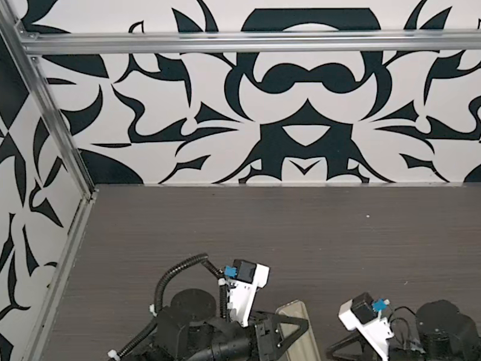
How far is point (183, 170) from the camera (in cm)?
122.7
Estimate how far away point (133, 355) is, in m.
0.583
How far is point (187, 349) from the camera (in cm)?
56.6
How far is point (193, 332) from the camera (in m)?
0.549
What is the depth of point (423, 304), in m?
0.600
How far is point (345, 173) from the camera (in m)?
1.253
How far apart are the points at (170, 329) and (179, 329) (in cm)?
1.3
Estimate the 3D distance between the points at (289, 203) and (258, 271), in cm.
59.7
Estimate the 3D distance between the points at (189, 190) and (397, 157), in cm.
56.3
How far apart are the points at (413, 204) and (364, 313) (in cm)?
68.1
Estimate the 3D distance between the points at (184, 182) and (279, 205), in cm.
27.0
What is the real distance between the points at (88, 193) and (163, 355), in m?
0.821
